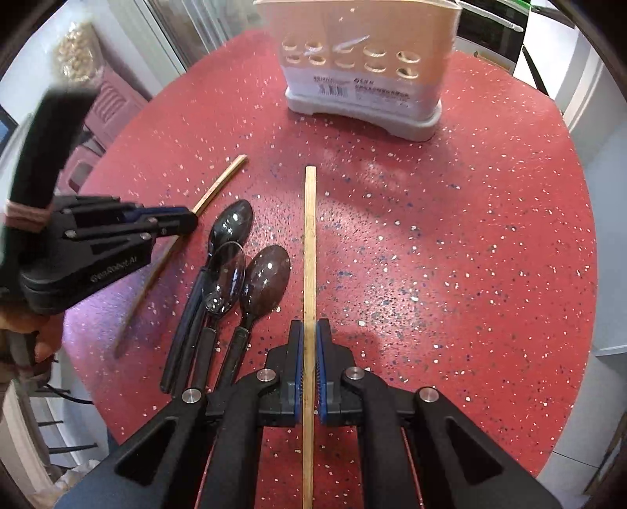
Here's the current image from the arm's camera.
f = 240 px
the point at (310, 450) camera range (meters):
0.11
the point at (345, 205) depth from viewpoint (meters):
0.17
the point at (470, 403) depth from viewpoint (meters):
0.11
3D dist the point at (310, 450) to the point at (345, 205) (meters):
0.16
